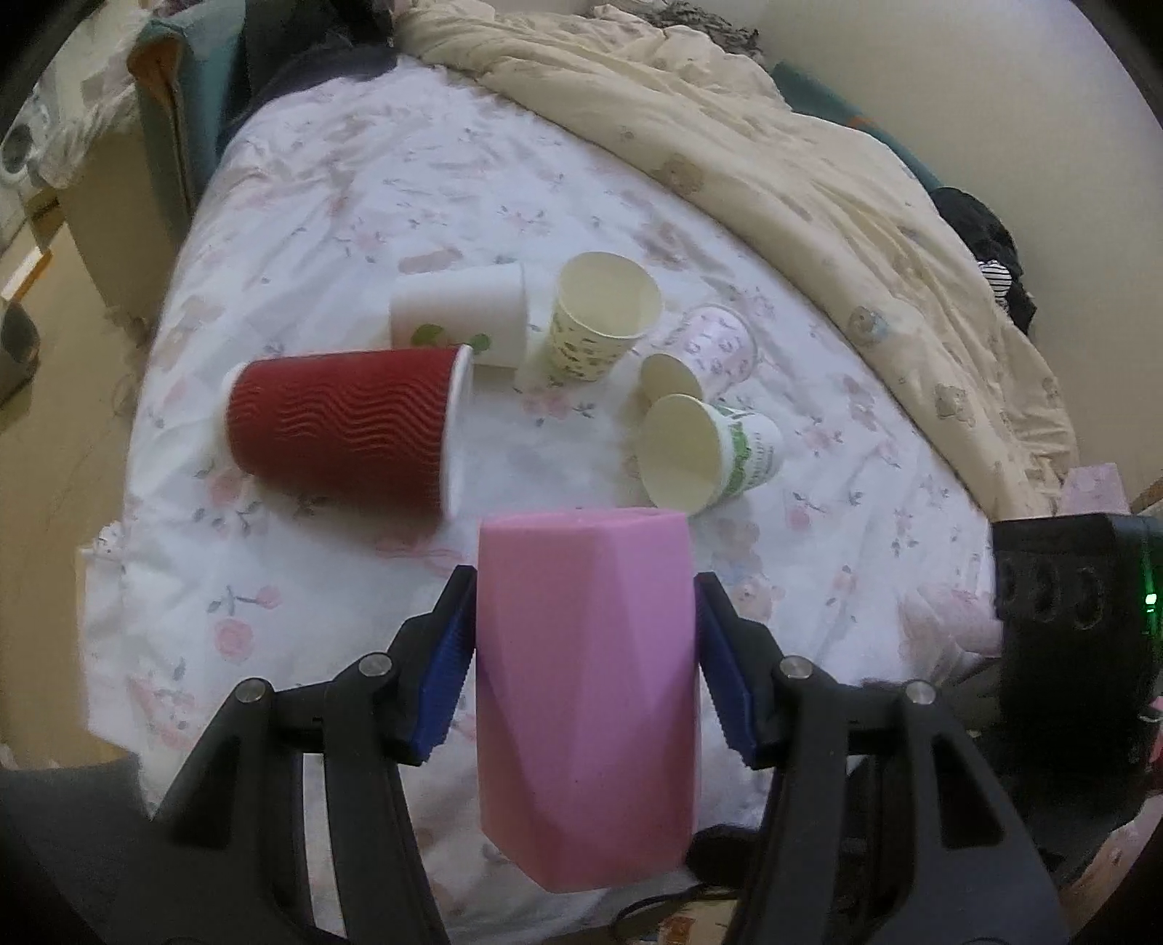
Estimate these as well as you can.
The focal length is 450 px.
Suppose you tipped the photo onto its side so its top edge faced right. Which of the pink faceted cup at pixel 585,690 or the white cup at pixel 461,312 would sit nearer the left edge? Answer: the pink faceted cup
If tape were laid horizontally from the left edge of the picture, which would it reach using less tape, the patterned cup at pixel 596,320 or the red ribbed cup at pixel 341,429? Answer: the red ribbed cup
Turning the picture a quarter turn clockwise, is the pink faceted cup at pixel 585,690 then above or below the red ribbed cup at pixel 341,429? Answer: below
False or true: from the camera, it is false that the white cup at pixel 461,312 is left of the green-banded cup at pixel 709,458? Answer: false
To push the green-banded cup at pixel 709,458 away from the white cup at pixel 461,312, which side of the green-banded cup at pixel 709,458 does my hand go on, right or left, from the camera's view? Answer: left
